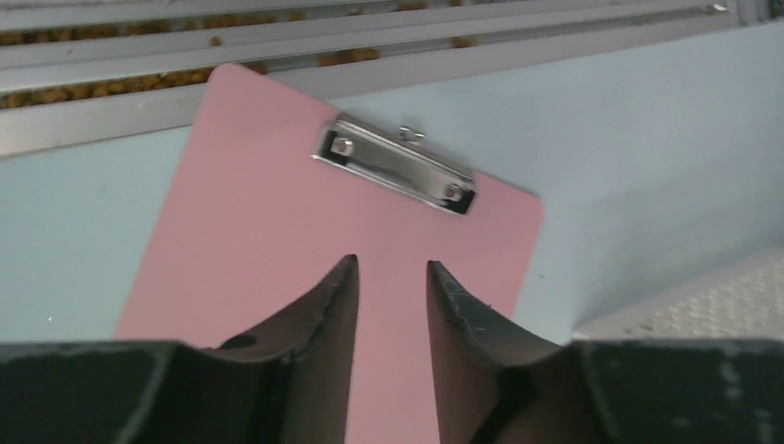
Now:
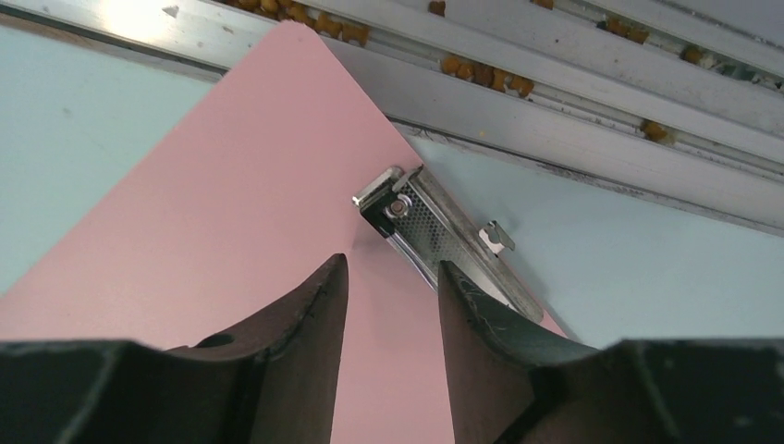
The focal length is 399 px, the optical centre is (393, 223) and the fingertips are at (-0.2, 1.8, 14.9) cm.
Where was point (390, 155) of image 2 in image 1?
[321, 117]
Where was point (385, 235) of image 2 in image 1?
[343, 164]
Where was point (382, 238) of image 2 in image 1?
[342, 167]
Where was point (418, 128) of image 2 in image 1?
[328, 96]
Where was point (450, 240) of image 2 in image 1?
[387, 151]
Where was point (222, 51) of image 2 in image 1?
[183, 115]
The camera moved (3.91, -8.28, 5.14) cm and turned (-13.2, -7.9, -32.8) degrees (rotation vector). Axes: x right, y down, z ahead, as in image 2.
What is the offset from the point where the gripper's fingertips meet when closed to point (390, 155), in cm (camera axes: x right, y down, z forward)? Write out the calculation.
In image 1: (321, 117)
Lens distortion: small
Without the rotation = (321, 117) rotated by (13.2, 7.9, 32.8) degrees = (472, 7)
Shift in y = 7 - 155 = -148 px
Pixels from centre = 7 - 223 = -216 px
Depth = (focal length × move down - pixels from centre × move ahead) / shift = (399 × (-8.28) - (-216) × 5.14) / (-148) = (-3303.72 - (-1110.24)) / (-148) = -2193.48 / (-148) = 14.8 cm
Right of the camera = (x - centre x) × depth / focal length = (390 - 393) × 14.8 / 399 = -0.1 cm
Down from the camera = (y - centre y) × depth / focal length = (155 - 223) × 14.8 / 399 = -2.5 cm
From the fingertips = (right, down, depth) - fingertips = (-0.1, -2.5, 14.8) - (-0.2, 1.8, 14.9) = (0.1, -4.3, -0.1) cm
Between the fingers? no
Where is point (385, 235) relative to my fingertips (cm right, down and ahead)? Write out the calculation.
In image 1: (343, 164)
Lens distortion: small
Without the rotation = (343, 164) rotated by (13.2, 7.9, 32.8) degrees = (463, 67)
Shift in y = 67 - 235 = -168 px
Pixels from centre = 67 - 223 = -156 px
Depth = (focal length × move down - pixels from centre × move ahead) / shift = (399 × (-8.28) - (-156) × 5.14) / (-168) = (-3303.72 - (-801.84)) / (-168) = -2501.88 / (-168) = 14.9 cm
Right of the camera = (x - centre x) × depth / focal length = (385 - 393) × 14.9 / 399 = -0.3 cm
Down from the camera = (y - centre y) × depth / focal length = (235 - 223) × 14.9 / 399 = 0.4 cm
From the fingertips = (right, down, depth) - fingertips = (-0.3, 0.4, 14.9) - (-0.2, 1.8, 14.9) = (-0.1, -1.4, 0.0) cm
Between the fingers? maybe
